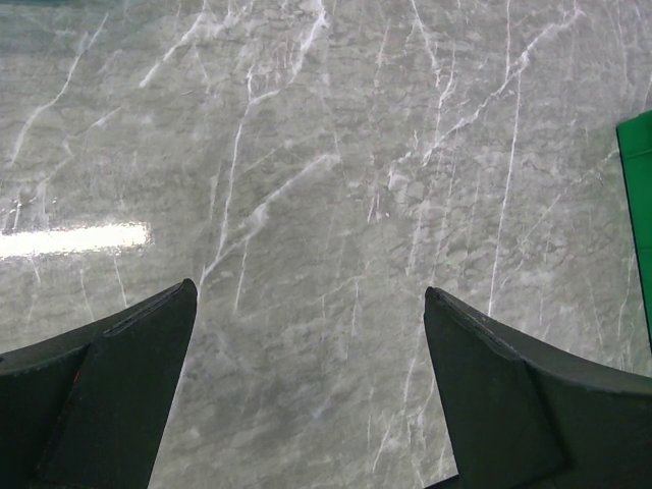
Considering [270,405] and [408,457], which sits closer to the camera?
[270,405]

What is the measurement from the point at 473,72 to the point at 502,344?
424 mm

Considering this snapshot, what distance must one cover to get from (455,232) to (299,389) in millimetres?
217

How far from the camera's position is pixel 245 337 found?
1.021ft

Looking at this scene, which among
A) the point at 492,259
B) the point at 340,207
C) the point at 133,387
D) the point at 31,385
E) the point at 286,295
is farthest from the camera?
the point at 492,259

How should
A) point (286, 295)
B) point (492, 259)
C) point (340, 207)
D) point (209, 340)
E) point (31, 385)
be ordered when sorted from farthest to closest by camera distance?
point (492, 259) > point (340, 207) > point (286, 295) > point (209, 340) > point (31, 385)

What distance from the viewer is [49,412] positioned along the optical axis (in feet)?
0.236

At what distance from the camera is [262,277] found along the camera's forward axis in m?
0.321

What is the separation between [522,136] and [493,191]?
0.085 m

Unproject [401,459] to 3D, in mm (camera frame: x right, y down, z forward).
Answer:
(69, 191, 356)

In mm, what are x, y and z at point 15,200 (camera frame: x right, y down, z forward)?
(-204, -31, 260)

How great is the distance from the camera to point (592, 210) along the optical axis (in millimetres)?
494

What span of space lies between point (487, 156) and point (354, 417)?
30.2cm

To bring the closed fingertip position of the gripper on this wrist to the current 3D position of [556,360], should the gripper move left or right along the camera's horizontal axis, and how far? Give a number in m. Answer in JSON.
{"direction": "right", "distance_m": 0.054}

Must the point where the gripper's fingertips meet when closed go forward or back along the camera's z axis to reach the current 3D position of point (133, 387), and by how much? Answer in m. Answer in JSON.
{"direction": "back", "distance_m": 0.046}

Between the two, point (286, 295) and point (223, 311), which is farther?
point (286, 295)

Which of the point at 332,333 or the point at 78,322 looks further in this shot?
the point at 332,333

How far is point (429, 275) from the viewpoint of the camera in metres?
0.386

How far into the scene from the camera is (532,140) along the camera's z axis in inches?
18.21

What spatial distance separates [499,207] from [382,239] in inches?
6.09

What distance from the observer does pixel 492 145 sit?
0.435 metres

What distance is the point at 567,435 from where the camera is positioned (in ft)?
0.202

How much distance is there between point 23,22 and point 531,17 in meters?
0.521

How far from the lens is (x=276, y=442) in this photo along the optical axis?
0.313 metres

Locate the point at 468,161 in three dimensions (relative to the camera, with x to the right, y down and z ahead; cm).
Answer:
(15.1, -9.0, 41.9)

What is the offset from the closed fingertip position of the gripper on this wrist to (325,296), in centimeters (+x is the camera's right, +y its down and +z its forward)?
(0.7, 2.5, 19.2)

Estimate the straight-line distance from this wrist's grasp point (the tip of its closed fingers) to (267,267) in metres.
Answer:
0.179
